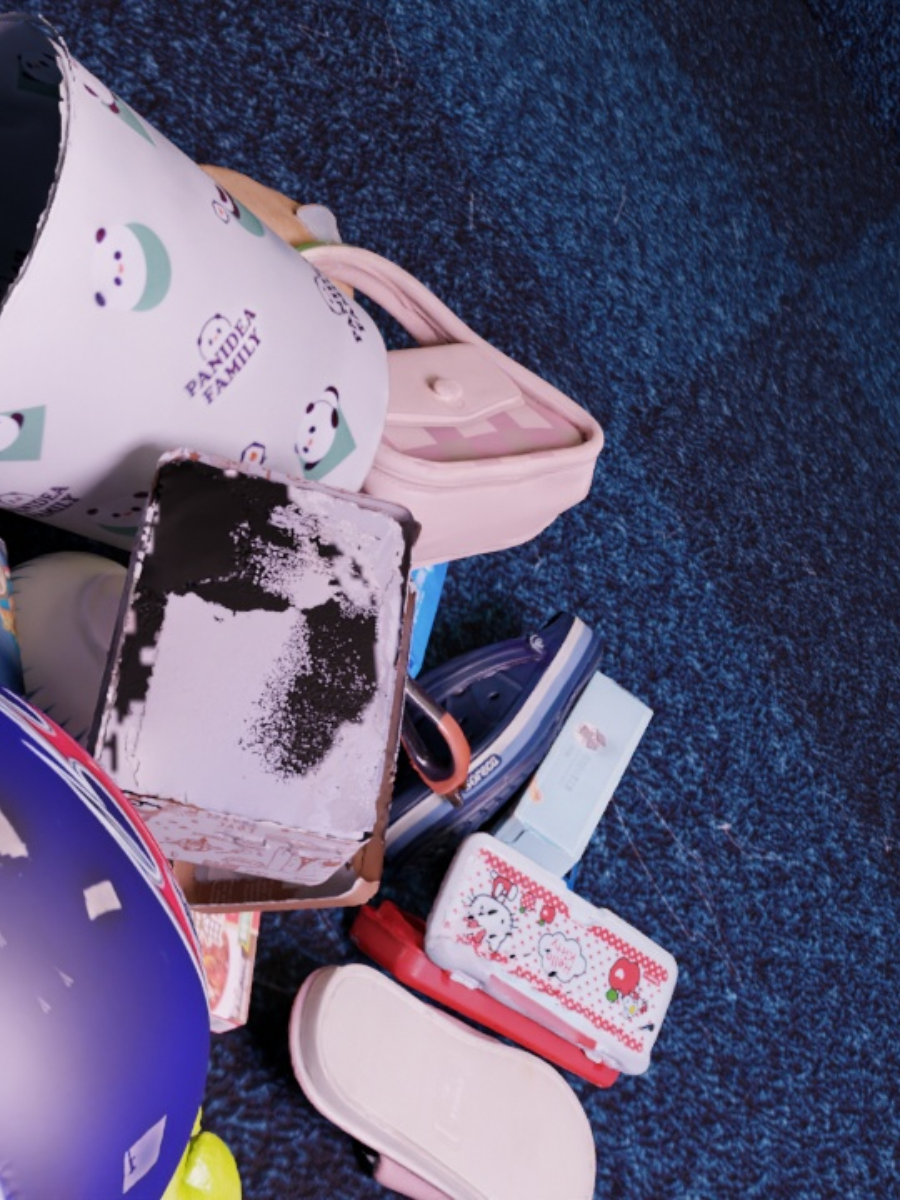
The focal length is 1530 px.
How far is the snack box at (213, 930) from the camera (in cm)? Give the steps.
Edge pixels: (149, 804), (225, 1032)
Real size ≈ 13.0 cm
Size in pixels = √((225 − 149)² + (1032 − 804)²) = 240 px
Depth = focal length × real size ÷ size in pixels = 1530 × 13.0 ÷ 240 = 82.9 cm
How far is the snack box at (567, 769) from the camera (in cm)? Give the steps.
Edge pixels: (632, 694), (526, 857)
Real size ≈ 12.7 cm
Size in pixels = √((632 − 526)² + (857 − 694)²) = 194 px
Depth = focal length × real size ÷ size in pixels = 1530 × 12.7 ÷ 194 = 100.2 cm
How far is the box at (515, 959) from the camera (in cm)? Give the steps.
Edge pixels: (360, 911), (645, 1070)
Real size ≈ 19.8 cm
Size in pixels = √((645 − 360)² + (1070 − 911)²) = 326 px
Depth = focal length × real size ÷ size in pixels = 1530 × 19.8 ÷ 326 = 92.9 cm
